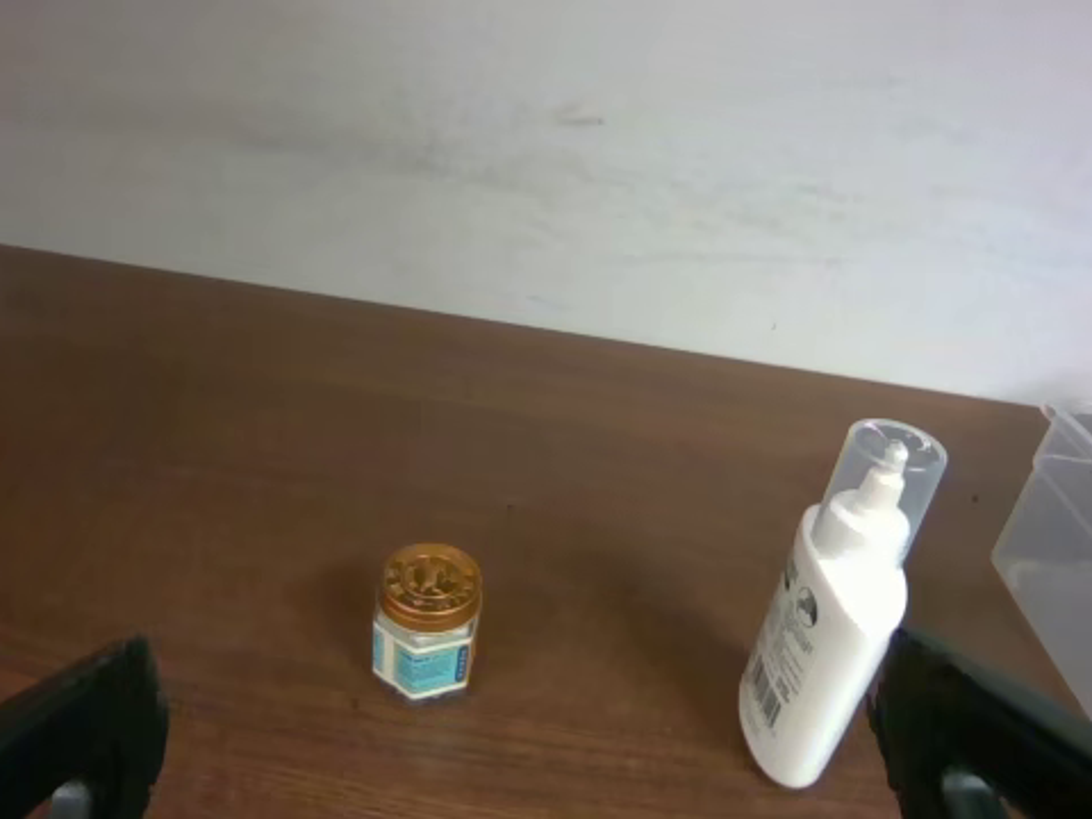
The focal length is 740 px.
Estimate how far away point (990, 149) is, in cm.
53.2
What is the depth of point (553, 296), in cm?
63.1
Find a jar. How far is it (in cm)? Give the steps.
Pixel: (431, 590)
Edges: (416, 700), (437, 544)
Apparent size = √((437 - 416)² + (700 - 544)²) = 157 px
Real size ≈ 6.0 cm
Distance = focal length × real size / apparent size = 740 × 6.0 / 157 = 28.3 cm
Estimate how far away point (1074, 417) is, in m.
0.369
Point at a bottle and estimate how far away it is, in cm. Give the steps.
Pixel: (836, 613)
Edges: (780, 581), (898, 625)
Apparent size = √((898 - 780)² + (625 - 581)²) = 126 px
Real size ≈ 4.0 cm
Distance = focal length × real size / apparent size = 740 × 4.0 / 126 = 23.5 cm
